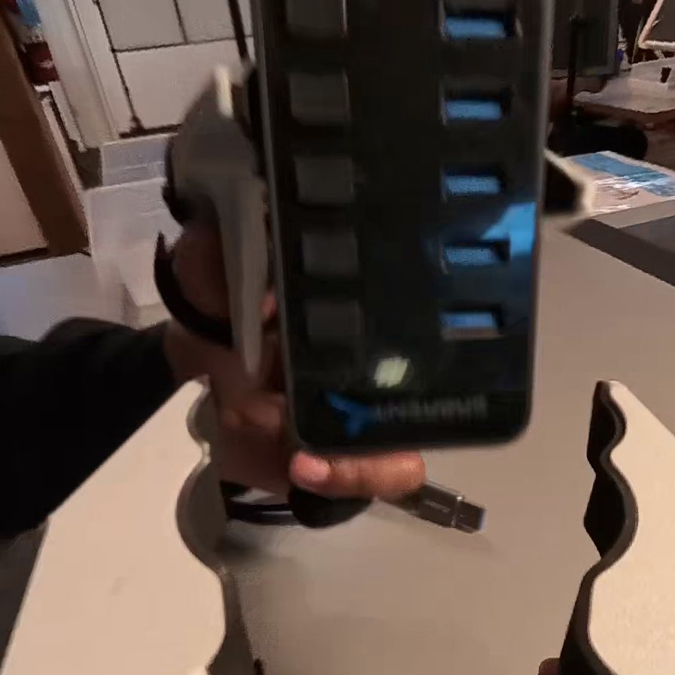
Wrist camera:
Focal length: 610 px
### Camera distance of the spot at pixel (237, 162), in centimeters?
12.8

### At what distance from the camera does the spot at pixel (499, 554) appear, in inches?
10.0

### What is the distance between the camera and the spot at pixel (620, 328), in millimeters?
419

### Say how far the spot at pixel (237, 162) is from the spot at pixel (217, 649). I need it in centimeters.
9.1

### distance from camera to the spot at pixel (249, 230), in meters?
0.147

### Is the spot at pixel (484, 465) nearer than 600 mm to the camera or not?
Yes

